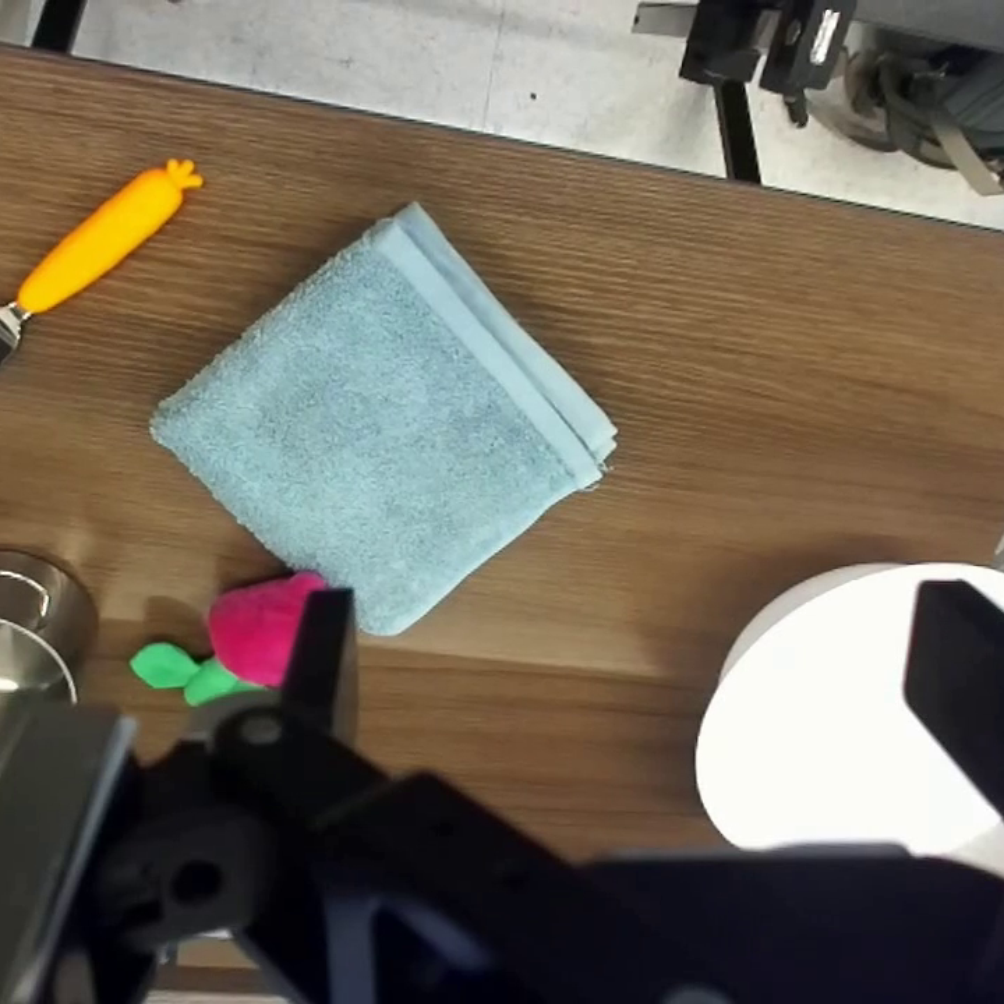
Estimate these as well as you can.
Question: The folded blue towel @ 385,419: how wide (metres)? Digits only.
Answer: 0.170

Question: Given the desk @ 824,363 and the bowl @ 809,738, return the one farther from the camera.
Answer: bowl

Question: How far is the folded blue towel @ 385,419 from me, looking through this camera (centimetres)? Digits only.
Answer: 49.1

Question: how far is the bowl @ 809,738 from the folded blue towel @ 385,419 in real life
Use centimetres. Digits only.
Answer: 31.8

